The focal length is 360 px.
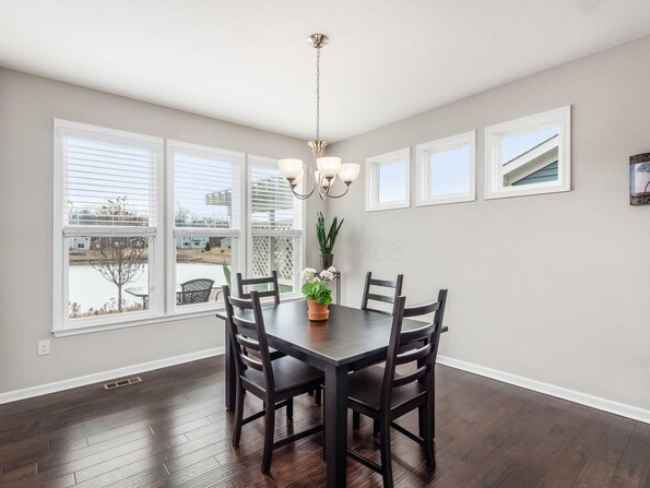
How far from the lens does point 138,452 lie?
2297mm

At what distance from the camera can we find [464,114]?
3.72 metres

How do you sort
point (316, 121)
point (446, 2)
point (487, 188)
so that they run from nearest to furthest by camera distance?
point (446, 2)
point (487, 188)
point (316, 121)

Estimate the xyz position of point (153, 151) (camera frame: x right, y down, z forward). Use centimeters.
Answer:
(-181, -98, 387)

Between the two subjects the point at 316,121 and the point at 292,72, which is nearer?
the point at 292,72

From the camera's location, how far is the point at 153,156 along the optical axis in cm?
387

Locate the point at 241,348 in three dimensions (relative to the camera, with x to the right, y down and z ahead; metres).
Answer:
(-0.57, 0.72, 2.49)

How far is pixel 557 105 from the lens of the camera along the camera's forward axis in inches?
121

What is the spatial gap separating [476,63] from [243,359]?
2.95 m

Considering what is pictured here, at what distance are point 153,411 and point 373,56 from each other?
330cm

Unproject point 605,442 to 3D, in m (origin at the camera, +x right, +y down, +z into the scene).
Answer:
(1.87, 1.32, 2.33)

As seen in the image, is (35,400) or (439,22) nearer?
(439,22)

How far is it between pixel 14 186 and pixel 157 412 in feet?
7.38

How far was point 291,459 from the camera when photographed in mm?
2207

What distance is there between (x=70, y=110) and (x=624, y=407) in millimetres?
5291

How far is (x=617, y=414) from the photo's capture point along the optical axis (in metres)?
2.70

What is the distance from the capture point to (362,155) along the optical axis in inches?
192

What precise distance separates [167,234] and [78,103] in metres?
1.43

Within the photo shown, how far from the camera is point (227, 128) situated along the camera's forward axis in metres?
4.42

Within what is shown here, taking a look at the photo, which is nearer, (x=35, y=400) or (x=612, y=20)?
(x=612, y=20)

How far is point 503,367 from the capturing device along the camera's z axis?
134 inches

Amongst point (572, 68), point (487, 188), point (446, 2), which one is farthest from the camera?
point (487, 188)

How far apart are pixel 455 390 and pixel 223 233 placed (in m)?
3.03
